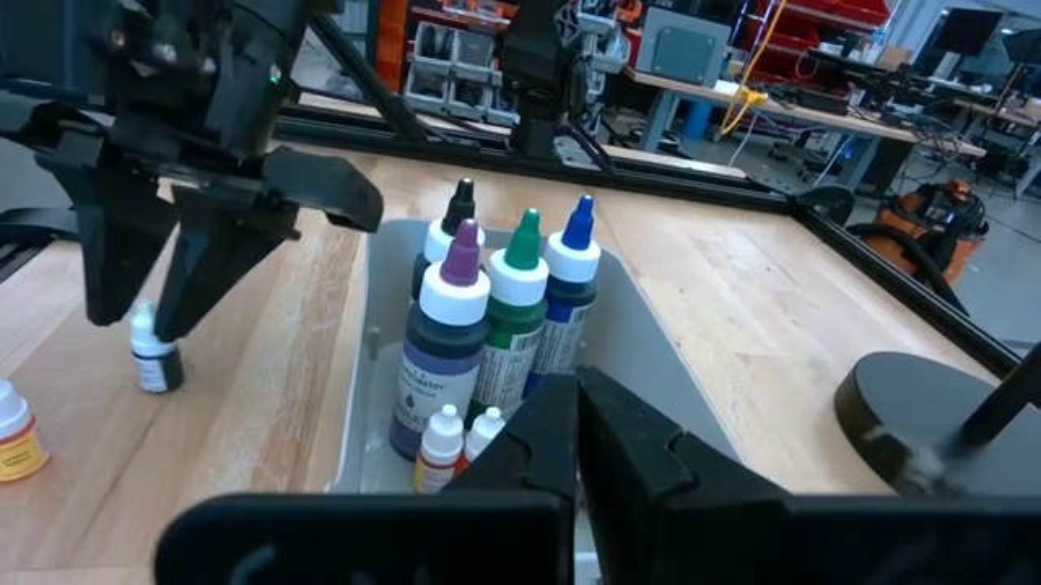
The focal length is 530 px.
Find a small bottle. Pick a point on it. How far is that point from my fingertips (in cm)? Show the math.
Where the fingertips would meet: at (573, 385), depth ≈ 10.9 cm
Small bottle: at (156, 355), depth ≈ 23.9 cm
Ahead = object depth - fingertip depth = 23.9 - 10.9 = 13.0 cm
Right of the fingertips ≈ -17.7 cm
Down from the fingertips ≈ 0.9 cm
Straight-line distance = √(ahead² + right² + down²) = √(13.0² + (-17.7)² + 0.9²) = 22.0 cm
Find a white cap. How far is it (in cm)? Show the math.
Pixel: (443, 436)
Opposite edges: (442, 407), (442, 465)
Span in the image = 465 - 407 = 58 px
Actual span ≈ 2.5 cm
Depth = focal length × actual span / span in the image = 530 × 2.5 / 58 = 22.8 cm
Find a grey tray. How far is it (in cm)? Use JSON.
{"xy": [627, 348], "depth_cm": 27.5}
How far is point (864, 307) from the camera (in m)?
0.51
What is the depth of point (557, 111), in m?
0.59
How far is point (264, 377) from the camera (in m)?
0.28
